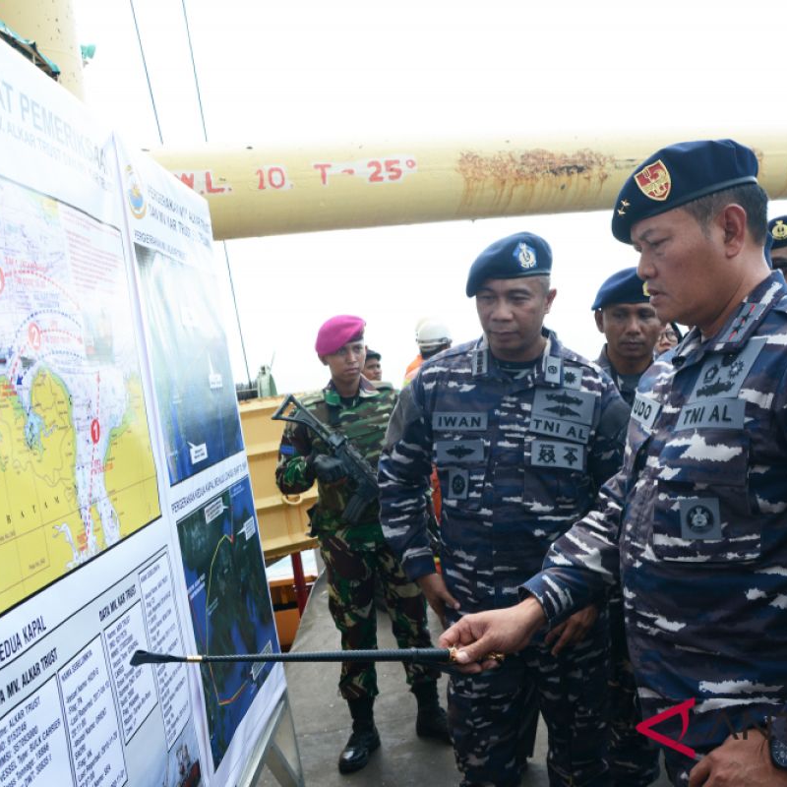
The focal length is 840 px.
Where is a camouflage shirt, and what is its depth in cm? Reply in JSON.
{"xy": [765, 531], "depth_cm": 141.5}
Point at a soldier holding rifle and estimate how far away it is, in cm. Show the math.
Location: (354, 527)
Endpoints: (323, 326), (376, 747)
Size in pixels = sqrt((376 - 323)^2 + (747 - 326)^2) = 424 px
Real size: about 155.0 cm
Distance = focal length * real size / size in pixels = 840 * 155.0 / 424 = 307.1 cm
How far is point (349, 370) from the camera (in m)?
3.189
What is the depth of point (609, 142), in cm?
259.3
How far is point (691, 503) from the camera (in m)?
1.470
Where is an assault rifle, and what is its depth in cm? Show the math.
Location: (339, 454)
Endpoints: (288, 395), (372, 502)
Size in pixels = sqrt((372 - 288)^2 + (502 - 395)^2) = 136 px
Real size: about 48.7 cm
Distance = focal length * real size / size in pixels = 840 * 48.7 / 136 = 300.8 cm
